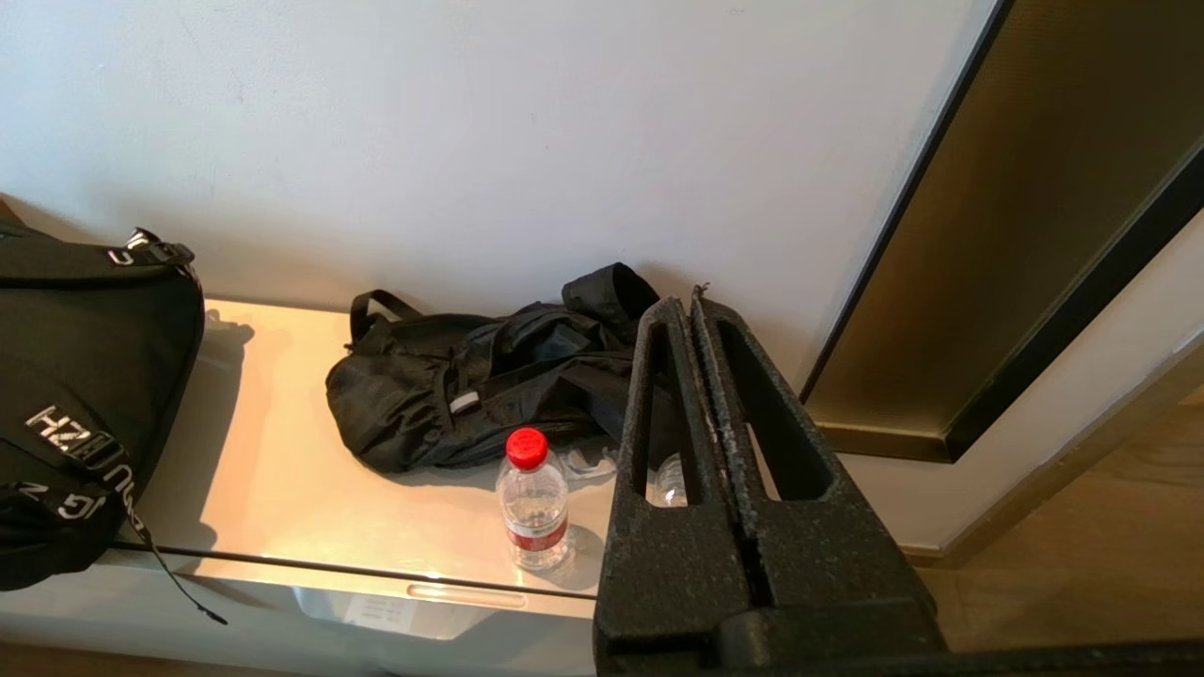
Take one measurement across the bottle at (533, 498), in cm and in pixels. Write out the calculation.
Real size ~ 6.1 cm
Edge pixels: (501, 506), (567, 490)
Apparent size = sqrt((567 - 501)**2 + (506 - 490)**2) = 68 px
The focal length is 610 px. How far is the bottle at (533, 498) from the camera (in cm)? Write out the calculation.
Distance = focal length * real size / apparent size = 610 * 6.1 / 68 = 54.7 cm
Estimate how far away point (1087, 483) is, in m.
1.876
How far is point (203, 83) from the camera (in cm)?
64.4
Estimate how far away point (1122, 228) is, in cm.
72.3
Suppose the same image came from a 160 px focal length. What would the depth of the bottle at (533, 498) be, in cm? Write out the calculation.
Distance = focal length * real size / apparent size = 160 * 6.1 / 68 = 14.4 cm
